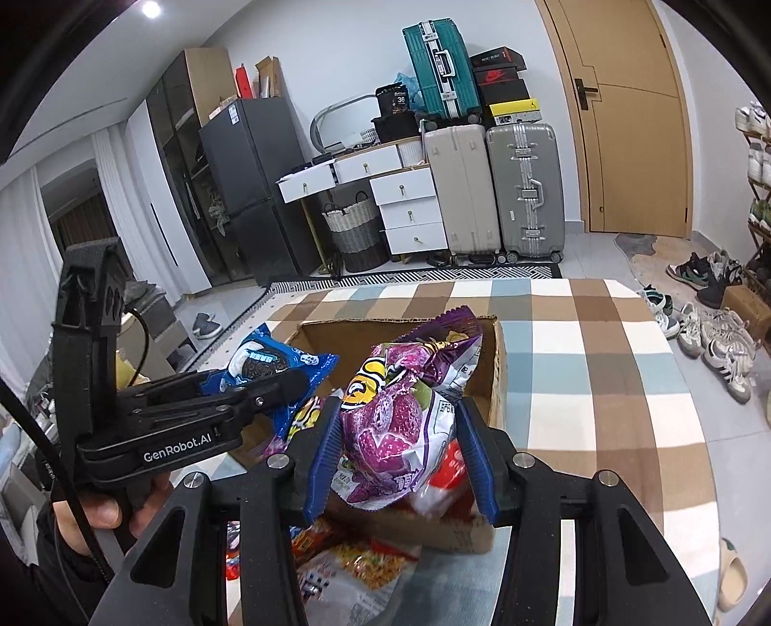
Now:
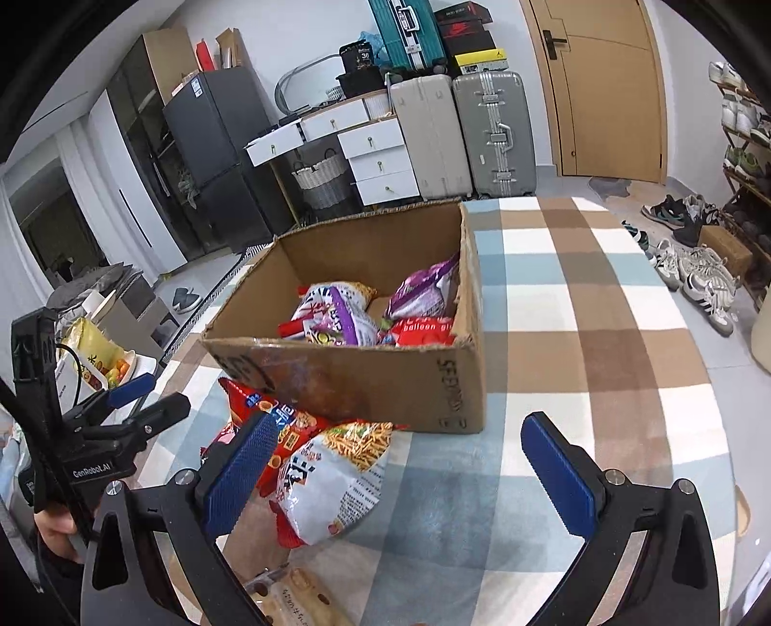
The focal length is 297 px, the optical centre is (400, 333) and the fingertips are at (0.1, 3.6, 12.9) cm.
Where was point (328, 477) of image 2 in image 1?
[341, 593]
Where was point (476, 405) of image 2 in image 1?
[485, 544]
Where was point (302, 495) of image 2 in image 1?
[318, 606]
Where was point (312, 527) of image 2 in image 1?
out of view
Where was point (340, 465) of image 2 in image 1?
[353, 582]
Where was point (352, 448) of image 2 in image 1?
[366, 572]
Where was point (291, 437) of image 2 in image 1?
[306, 540]
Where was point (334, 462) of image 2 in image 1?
[347, 580]
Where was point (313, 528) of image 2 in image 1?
out of view
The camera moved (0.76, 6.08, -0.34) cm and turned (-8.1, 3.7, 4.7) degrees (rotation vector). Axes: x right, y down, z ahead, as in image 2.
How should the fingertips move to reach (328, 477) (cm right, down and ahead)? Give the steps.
Match in image 1: (341, 593)
Lens distortion: too large to triangulate
Depth ≈ 14.8 cm
Right of the camera ≈ -4.0 cm
Down from the camera ≈ 8.0 cm
From the fingertips = (right, down, depth) − fingertips = (-4.0, 8.0, 14.8) − (0.1, 3.6, 12.9) = (-4.1, 4.4, 1.9) cm
Between the fingers? no
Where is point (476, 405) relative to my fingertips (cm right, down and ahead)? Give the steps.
Match in image 1: (485, 544)
Lens distortion: too large to triangulate
Depth ≈ 16.4 cm
Right of the camera ≈ 4.4 cm
Down from the camera ≈ 4.1 cm
From the fingertips = (right, down, depth) − fingertips = (4.4, 4.1, 16.4) − (0.1, 3.6, 12.9) = (4.3, 0.5, 3.5) cm
Between the fingers? no
